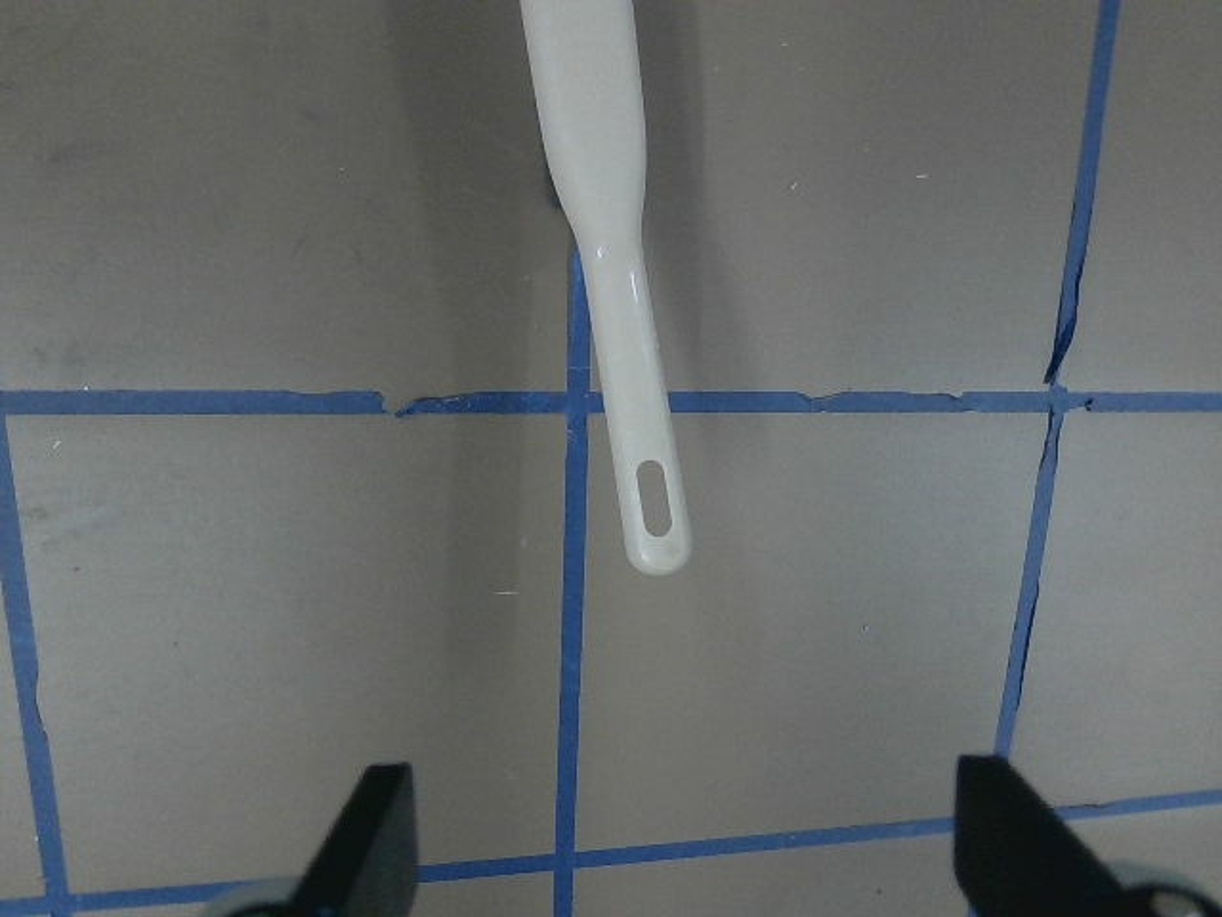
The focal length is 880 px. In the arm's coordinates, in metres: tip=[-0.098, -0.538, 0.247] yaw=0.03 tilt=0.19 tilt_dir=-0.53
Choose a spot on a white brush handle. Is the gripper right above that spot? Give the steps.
White brush handle: pixel (579, 39)
Going straight down, the gripper lands at: (552, 482)
Offset right in the picture ≈ 0.008 m
Offset up in the picture ≈ 0.172 m
Picture right, in the arm's axes = (cos(yaw), sin(yaw)) = (cos(0.03), sin(0.03)) = (1.000, 0.030)
Picture up, in the arm's axes = (-sin(yaw), cos(yaw)) = (-0.030, 1.000)
Move = offset right * picture right + offset up * picture up = 0.008 * (1.000, 0.030) + 0.172 * (-0.030, 1.000) = (0.003, 0.172) m
New position = tip + move = (-0.098, -0.538) + (0.003, 0.172) = (-0.095, -0.366) m
Distance to move = sqrt(0.003^2 + 0.172^2) = 0.172 m
Lined up (within 0.02 m)? 0.172 >= 0.02, so no
